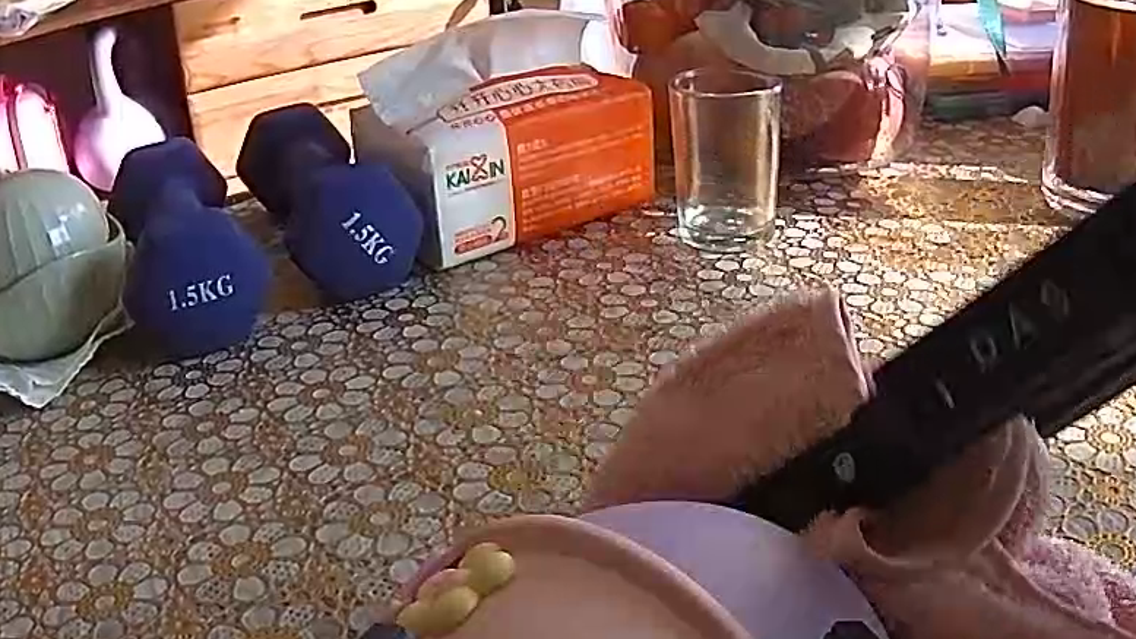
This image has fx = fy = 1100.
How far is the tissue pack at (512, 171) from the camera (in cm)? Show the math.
Real size ≈ 8.1 cm
Edge pixels: (493, 80), (527, 243)
Apparent size = √((527 − 493)² + (243 − 80)²) = 167 px
Depth = focal length × real size ÷ apparent size = 1100 × 8.1 ÷ 167 = 53.4 cm
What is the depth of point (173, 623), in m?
0.31
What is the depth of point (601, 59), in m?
0.61
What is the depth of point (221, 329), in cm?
45.1
